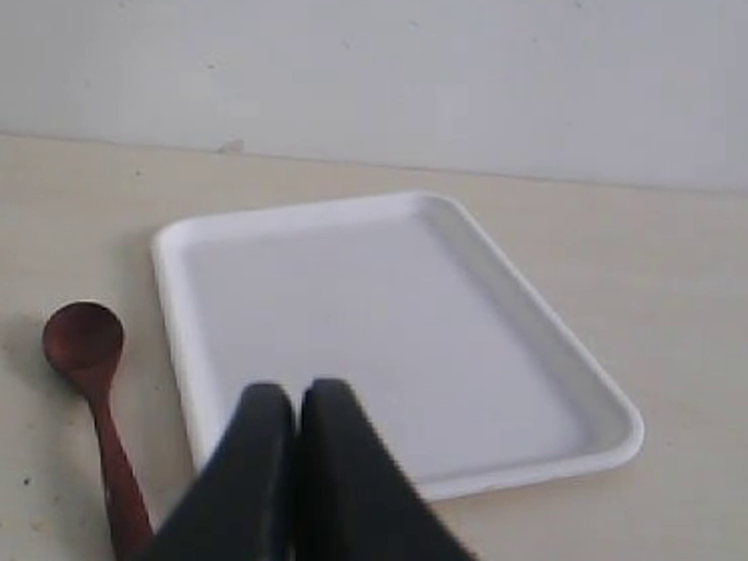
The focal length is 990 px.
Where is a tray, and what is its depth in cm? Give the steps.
Location: (385, 294)
Endpoints: (177, 374), (567, 328)
Size in pixels = sqrt((567 - 177)^2 + (374 - 328)^2) = 393 px
True size: about 20.1 cm
Distance = focal length * true size / size in pixels = 990 * 20.1 / 393 = 50.6 cm
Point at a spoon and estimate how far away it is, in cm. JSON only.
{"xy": [81, 334], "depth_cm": 50.5}
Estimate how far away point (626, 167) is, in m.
0.681
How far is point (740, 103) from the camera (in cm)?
64.2
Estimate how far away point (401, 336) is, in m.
0.523
